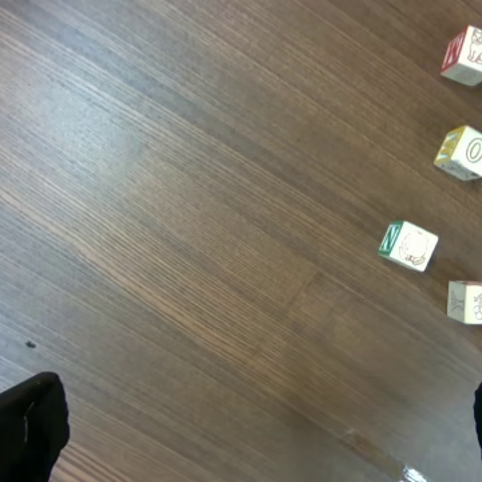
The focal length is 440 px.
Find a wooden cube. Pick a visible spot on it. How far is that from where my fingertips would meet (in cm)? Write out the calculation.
Where the fingertips would meet: pixel (275, 395), depth ≈ 9.5 cm
Wooden cube: pixel (407, 245), depth ≈ 32.8 cm
Forward = object depth - fingertip depth = 32.8 - 9.5 = 23.3 cm
Right of the fingertips ≈ 9.7 cm
Down from the fingertips ≈ -3.1 cm
Straight-line distance = √(forward² + right² + down²) = √(23.3² + 9.7² + (-3.1)²) = 25.4 cm
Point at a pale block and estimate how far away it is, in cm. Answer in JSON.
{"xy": [473, 52], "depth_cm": 32.9}
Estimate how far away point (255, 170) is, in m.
0.34
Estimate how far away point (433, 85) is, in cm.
35.8
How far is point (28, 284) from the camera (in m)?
0.33
